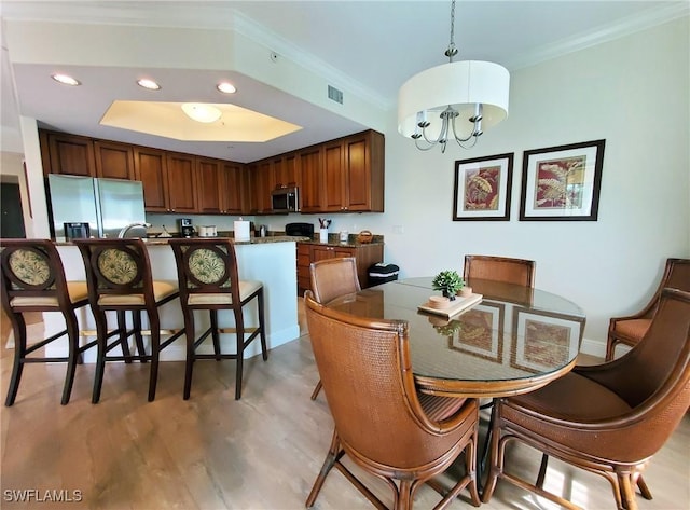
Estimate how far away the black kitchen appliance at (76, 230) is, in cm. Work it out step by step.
Edges: (63, 231), (90, 231)
Actual size ≈ 30.1 cm
Size in pixels = 90 - 63 = 27 px
Focal length ≈ 270 px
Distance from the camera = focal length × actual size / size in pixels = 270 × 30.1 / 27 = 301.0 cm
